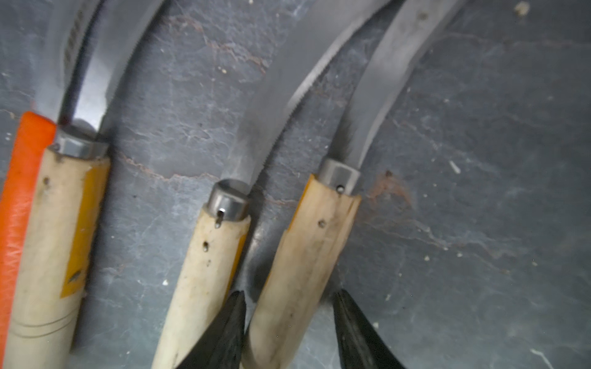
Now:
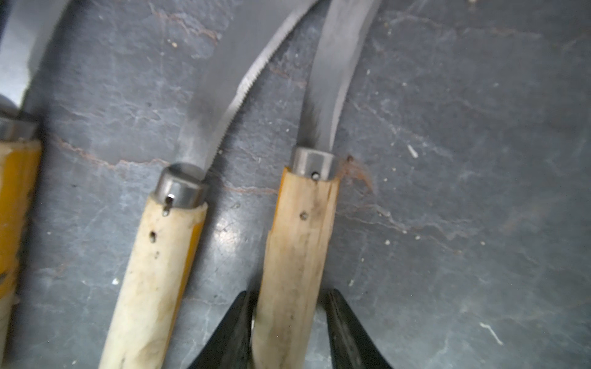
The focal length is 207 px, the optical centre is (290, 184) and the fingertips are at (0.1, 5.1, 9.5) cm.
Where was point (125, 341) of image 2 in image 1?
[178, 338]
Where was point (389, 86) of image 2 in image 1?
[431, 103]
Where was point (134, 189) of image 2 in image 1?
[184, 200]
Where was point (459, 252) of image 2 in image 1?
[506, 272]
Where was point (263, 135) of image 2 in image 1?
[303, 151]
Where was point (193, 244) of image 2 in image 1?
[238, 254]
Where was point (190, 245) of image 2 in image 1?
[236, 255]
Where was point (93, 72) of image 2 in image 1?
[154, 98]
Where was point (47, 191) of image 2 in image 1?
[112, 201]
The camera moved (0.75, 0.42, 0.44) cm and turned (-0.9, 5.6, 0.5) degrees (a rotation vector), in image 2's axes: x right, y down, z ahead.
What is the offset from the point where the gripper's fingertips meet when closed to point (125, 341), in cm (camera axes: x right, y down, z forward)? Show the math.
Match in image 1: (178, 338)
Lens distortion: small
With the camera's turn undone = (178, 338) rotated by (0.9, -5.6, -0.5) degrees = (153, 343)
Parallax in x = 153 - 125 = 28 px
Pixels from centre = 153 - 290 = -137 px
Depth = (focal length * move right - pixels from centre * move ahead) / parallax = (207 * 0.75 - (-137) * 0.44) / 28 = (155.25 - (-60.28)) / 28 = 215.53 / 28 = 7.7 cm
Right of the camera ~ -6.1 cm
Down from the camera ~ 5.5 cm
From the fingertips = (right, down, depth) - fingertips = (-6.1, 5.5, 7.7) - (0.1, 5.1, 9.5) = (-6.2, 0.4, -1.8) cm
Would closing now pinch that exact spot? no
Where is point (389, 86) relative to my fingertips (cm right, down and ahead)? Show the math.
Match in image 1: (431, 103)
Lens distortion: small, but non-square pixels can throw off triangulation
Depth ~ 7.8 cm
Right of the camera ~ 3.8 cm
Down from the camera ~ -3.4 cm
From the fingertips = (right, down, depth) - fingertips = (3.8, -3.4, 7.8) - (0.1, 5.1, 9.5) = (3.7, -8.5, -1.7) cm
Would closing now pinch that exact spot? no
